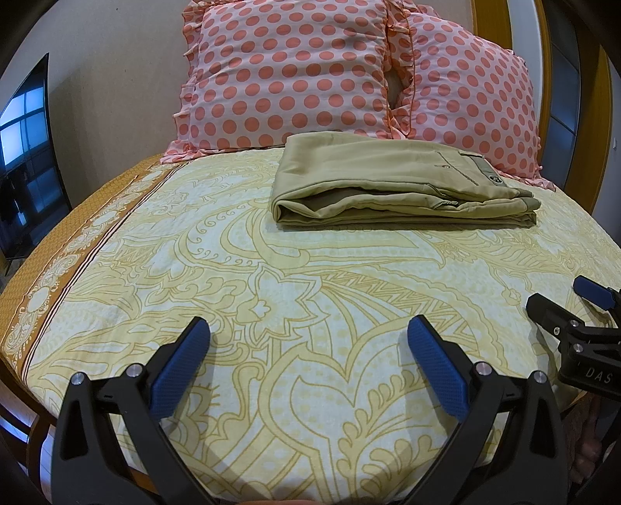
(1) Is the point at (206, 94) farther from the camera than the point at (265, 387), or is it the other way around?
Solution: The point at (206, 94) is further.
(2) Estimate, in the real 3D scene, the distance from the point at (329, 425) to the point at (408, 376).
Solution: 1.6in or so.
(3) What depth would a depth sensor at the camera report for the point at (408, 376)?
Solution: It's 3.6in away.
(4) Next: the point at (135, 330) or the point at (266, 73), which is closer to the camera?
Solution: The point at (135, 330) is closest.
(5) How far off is the point at (303, 55) from whoever took this picture?
Solution: It's 12.8in away.
(6) How far is the point at (329, 425) from where the picture was taken?
Solution: The point at (329, 425) sits about 3.0in away.
(7) What's the length of the vector from the point at (135, 330) to the point at (265, 387)?
Solution: I'd say 3.3in.
(8) Measure how far the point at (303, 55) and the point at (266, 73) are from each other.
Solution: Approximately 3.1in.
